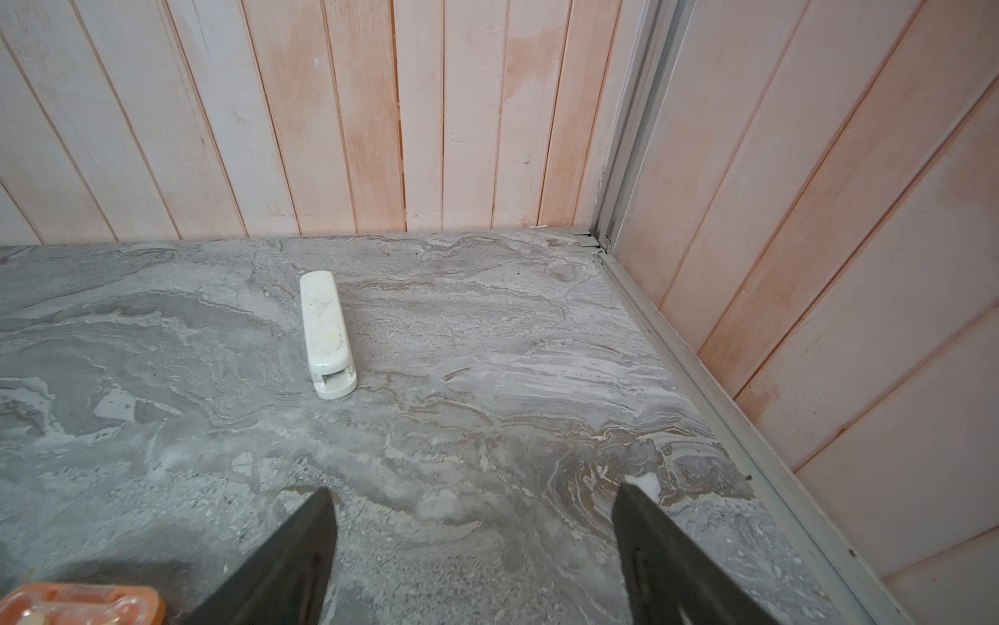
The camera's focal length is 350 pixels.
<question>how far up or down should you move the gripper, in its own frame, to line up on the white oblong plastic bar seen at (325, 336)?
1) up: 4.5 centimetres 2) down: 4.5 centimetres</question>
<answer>2)</answer>
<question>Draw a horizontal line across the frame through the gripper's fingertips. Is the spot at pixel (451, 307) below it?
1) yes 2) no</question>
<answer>2)</answer>
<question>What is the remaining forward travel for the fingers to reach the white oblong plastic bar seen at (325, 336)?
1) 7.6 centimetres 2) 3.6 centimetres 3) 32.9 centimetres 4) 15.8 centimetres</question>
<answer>4)</answer>
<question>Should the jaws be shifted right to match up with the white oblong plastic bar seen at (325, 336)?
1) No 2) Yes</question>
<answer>1)</answer>
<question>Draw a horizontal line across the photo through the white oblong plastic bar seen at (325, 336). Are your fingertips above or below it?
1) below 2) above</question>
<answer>1)</answer>
